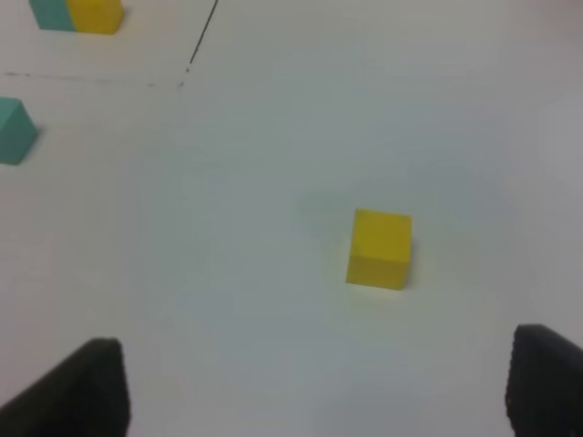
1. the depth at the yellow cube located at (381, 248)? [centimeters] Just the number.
38.0
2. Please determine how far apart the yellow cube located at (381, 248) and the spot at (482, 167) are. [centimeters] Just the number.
15.4
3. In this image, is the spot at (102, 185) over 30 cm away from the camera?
Yes.
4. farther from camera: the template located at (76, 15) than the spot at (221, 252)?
Yes.
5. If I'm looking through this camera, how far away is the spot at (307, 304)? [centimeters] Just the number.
39.0
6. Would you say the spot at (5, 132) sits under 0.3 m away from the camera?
No.
